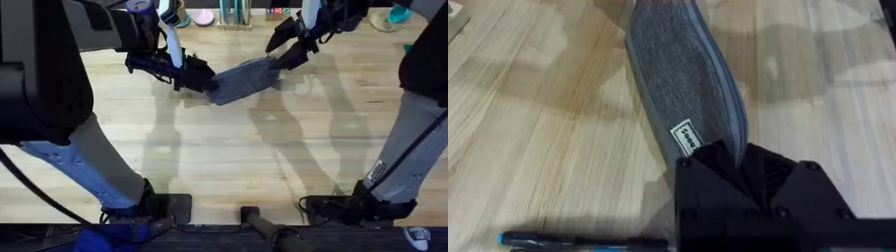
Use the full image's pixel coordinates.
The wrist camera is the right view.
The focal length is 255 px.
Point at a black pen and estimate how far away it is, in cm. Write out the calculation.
Location: (580, 240)
Opposite edges: (498, 241), (667, 241)
Apparent size = 667 − 498 = 169 px
Physical size ≈ 12.7 cm
Distance from the camera = focal length × physical size ÷ apparent size = 255 × 12.7 ÷ 169 = 19.2 cm
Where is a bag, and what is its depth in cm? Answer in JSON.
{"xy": [686, 91], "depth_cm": 21.7}
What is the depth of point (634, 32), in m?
0.273
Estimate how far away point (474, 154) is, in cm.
21.9
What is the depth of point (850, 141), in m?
0.312
